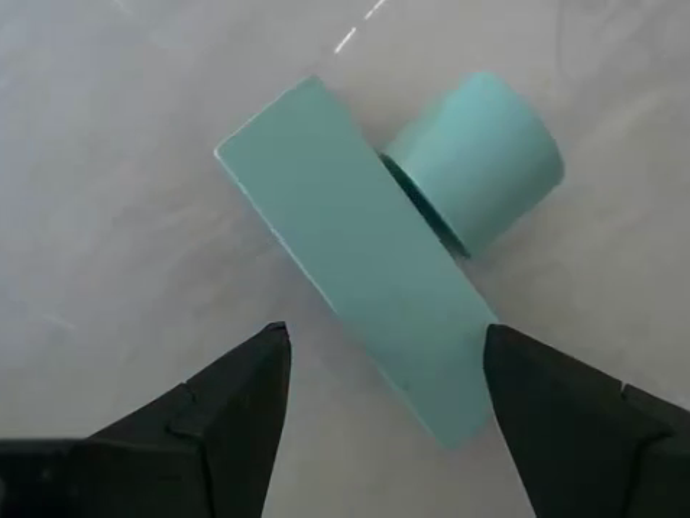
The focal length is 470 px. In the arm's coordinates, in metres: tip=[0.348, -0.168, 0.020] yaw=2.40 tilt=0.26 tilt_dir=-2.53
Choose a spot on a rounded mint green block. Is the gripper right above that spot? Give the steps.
Rounded mint green block: pixel (476, 156)
Going straight down, the gripper lands at: (390, 343)
Gap right in the image ≈ 0.018 m
Gap up in the image ≈ 0.042 m
Image right, in the arm's axes = (cos(yaw), sin(yaw)) = (cos(2.40), sin(2.40)) = (-0.737, 0.675)
Image up, in the arm's axes = (-sin(yaw), cos(yaw)) = (-0.675, -0.737)
Move = gap right * image right + gap up * image up = 0.018 * (-0.737, 0.675) + 0.042 * (-0.675, -0.737) = (-0.042, -0.019) m
Target = tip + move = (0.348, -0.168) + (-0.042, -0.019) = (0.306, -0.187) m
Distance to move = sqrt((-0.042)^2 + (-0.019)^2) = 0.046 m
Lined up (within 0.02 m)? 0.046 >= 0.02, so no
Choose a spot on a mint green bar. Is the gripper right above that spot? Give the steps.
Mint green bar: pixel (303, 164)
Going straight down, the gripper lands at: (390, 343)
Gap right in the image ≈ -0.019 m
Gap up in the image ≈ 0.041 m
Image right, in the arm's axes = (cos(yaw), sin(yaw)) = (cos(2.40), sin(2.40)) = (-0.737, 0.675)
Image up, in the arm's axes = (-sin(yaw), cos(yaw)) = (-0.675, -0.737)
Move = gap right * image right + gap up * image up = -0.019 * (-0.737, 0.675) + 0.041 * (-0.675, -0.737) = (-0.014, -0.043) m
Target = tip + move = (0.348, -0.168) + (-0.014, -0.043) = (0.334, -0.211) m
Distance to move = sqrt((-0.014)^2 + (-0.043)^2) = 0.045 m
Lined up (within 0.02 m)? 0.045 >= 0.02, so no
